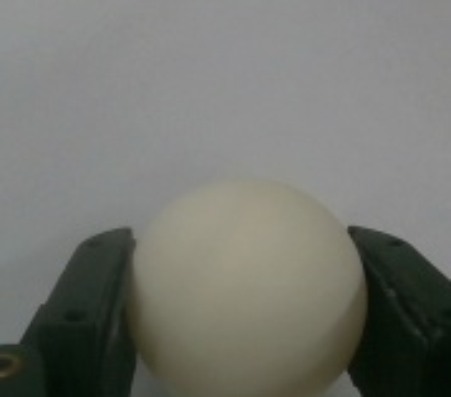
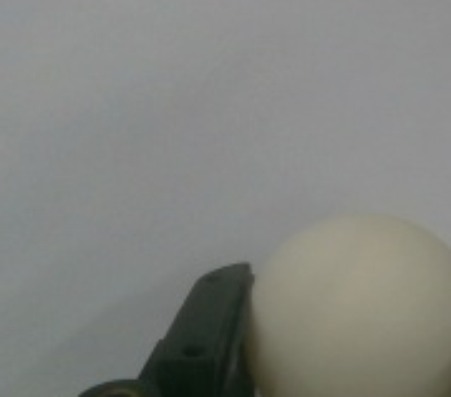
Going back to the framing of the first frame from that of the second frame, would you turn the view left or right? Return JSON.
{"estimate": "right"}
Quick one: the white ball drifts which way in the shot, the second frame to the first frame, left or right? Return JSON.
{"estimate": "left"}
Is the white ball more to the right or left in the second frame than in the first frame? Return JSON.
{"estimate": "right"}
